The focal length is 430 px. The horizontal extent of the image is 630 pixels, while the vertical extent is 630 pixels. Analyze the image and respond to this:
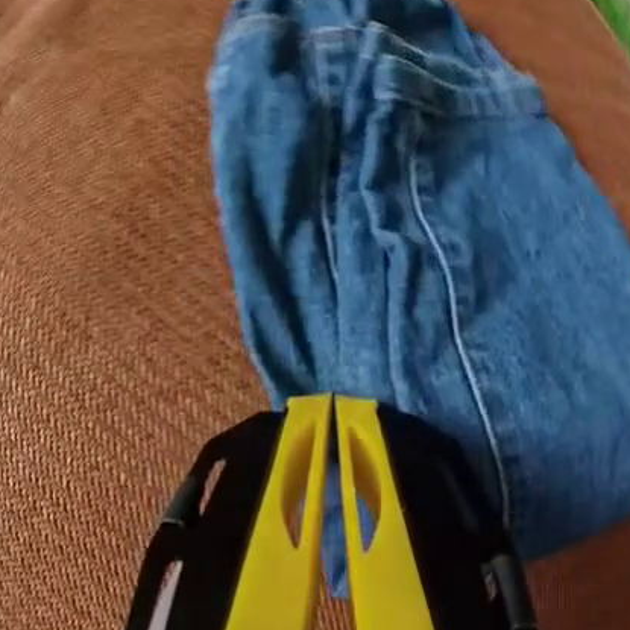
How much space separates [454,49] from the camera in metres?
0.320

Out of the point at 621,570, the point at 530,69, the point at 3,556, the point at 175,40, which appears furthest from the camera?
the point at 530,69

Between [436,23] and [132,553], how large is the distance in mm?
436

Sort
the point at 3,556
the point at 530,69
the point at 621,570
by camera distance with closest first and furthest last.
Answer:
the point at 3,556 → the point at 621,570 → the point at 530,69

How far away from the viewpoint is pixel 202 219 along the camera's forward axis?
23.3 cm

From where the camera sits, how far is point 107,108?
0.804 ft

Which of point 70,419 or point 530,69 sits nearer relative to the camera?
point 70,419

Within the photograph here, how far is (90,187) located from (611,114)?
1.515 ft

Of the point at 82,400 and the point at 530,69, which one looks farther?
the point at 530,69

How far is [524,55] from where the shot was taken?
0.347 metres

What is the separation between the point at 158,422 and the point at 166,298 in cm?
6.4

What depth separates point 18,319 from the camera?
196 mm

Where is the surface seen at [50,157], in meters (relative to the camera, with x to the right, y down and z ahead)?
(-0.160, -0.103, 0.229)

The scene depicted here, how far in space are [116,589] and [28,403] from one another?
104mm

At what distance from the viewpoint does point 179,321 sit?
0.213 metres

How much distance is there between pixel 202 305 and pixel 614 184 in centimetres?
35.2

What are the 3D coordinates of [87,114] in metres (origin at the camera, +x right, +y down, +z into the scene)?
(-0.144, -0.133, 0.242)

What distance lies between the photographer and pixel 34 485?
6.84 inches

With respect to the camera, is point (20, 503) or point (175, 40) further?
point (175, 40)

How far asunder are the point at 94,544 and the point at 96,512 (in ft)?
0.053

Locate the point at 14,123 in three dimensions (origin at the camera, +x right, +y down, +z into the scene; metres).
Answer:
(-0.195, -0.134, 0.231)

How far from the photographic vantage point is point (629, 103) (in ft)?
1.226

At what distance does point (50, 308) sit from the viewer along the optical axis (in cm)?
20.2
